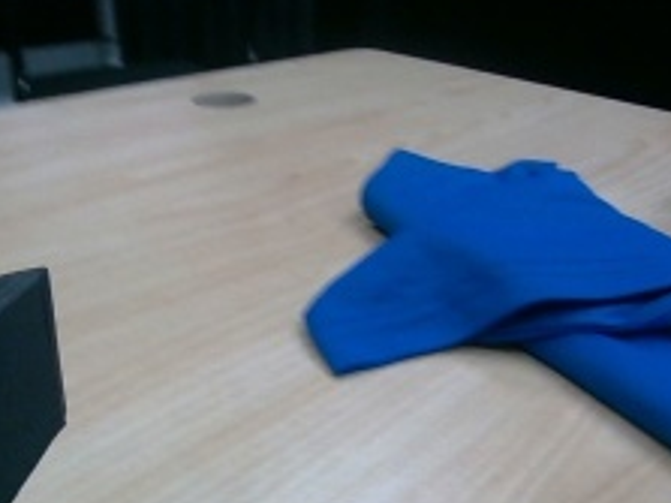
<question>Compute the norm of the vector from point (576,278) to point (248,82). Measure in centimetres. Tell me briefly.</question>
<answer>Going straight from point (576,278) to point (248,82) covers 41.4 cm.</answer>
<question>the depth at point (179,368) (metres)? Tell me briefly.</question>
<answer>Looking through the camera, point (179,368) is about 0.215 m away.</answer>
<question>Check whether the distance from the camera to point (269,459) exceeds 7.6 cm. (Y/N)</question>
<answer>Y</answer>
